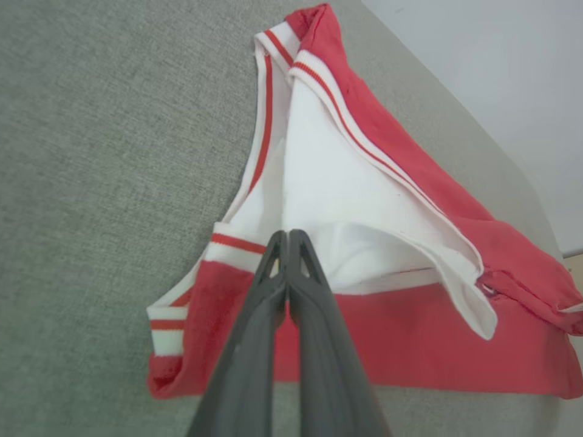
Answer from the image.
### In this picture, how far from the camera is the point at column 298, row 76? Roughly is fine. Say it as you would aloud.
sixteen centimetres

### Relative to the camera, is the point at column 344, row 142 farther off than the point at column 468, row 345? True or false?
false

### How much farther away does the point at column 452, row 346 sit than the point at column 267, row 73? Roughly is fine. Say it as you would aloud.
four centimetres

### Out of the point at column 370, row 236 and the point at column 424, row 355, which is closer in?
the point at column 370, row 236

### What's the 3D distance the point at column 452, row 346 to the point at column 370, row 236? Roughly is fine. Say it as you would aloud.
twelve centimetres

